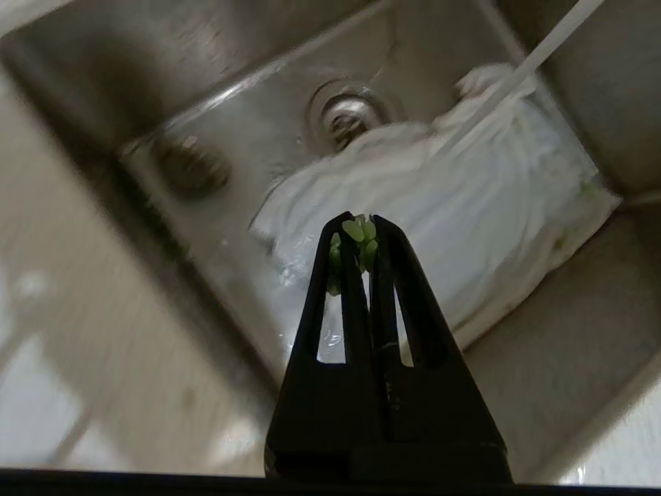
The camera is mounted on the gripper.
Q1. Need depth of the spot at pixel (487,195) from the camera. Give it in millimetres.
A1. The spot at pixel (487,195) sits about 532 millimetres away.

Q2. Report the depth value at the spot at pixel (483,326). Give it in millimetres.
A2. Estimated at 510 millimetres.

Q3. How far apart, point to point, are the spot at pixel (37,322) and the spot at pixel (483,326), in millimetres?
A3. Around 435 millimetres, point to point.

